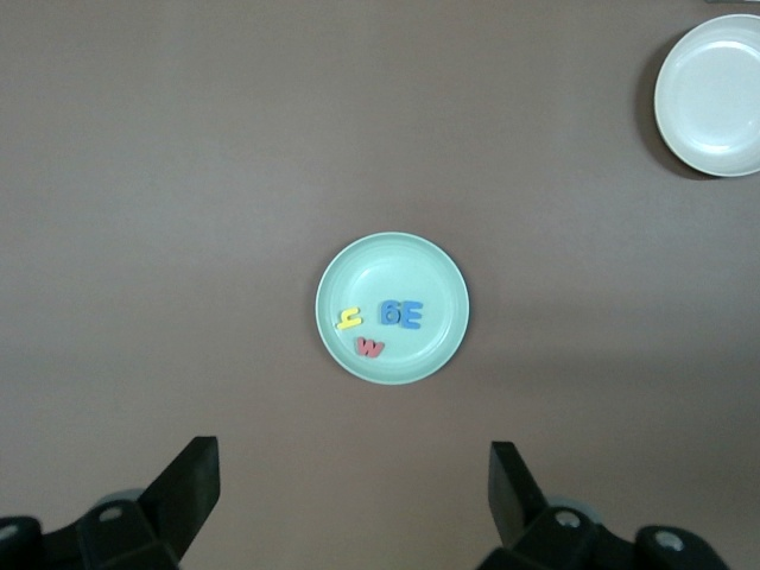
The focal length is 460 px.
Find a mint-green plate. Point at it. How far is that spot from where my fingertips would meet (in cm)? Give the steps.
Where the fingertips would meet: at (354, 463), depth ~ 16.4 cm
Mint-green plate: at (392, 266), depth ~ 61.8 cm
Forward = object depth - fingertip depth = 61.8 - 16.4 = 45.4 cm
Right of the fingertips ~ 2.2 cm
Down from the fingertips ~ -9.3 cm
Distance = sqrt(forward**2 + right**2 + down**2) = sqrt(45.4**2 + 2.2**2 + (-9.3)**2) = 46.4 cm
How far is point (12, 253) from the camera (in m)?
0.622
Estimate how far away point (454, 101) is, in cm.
60.5
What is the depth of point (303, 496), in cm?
64.9
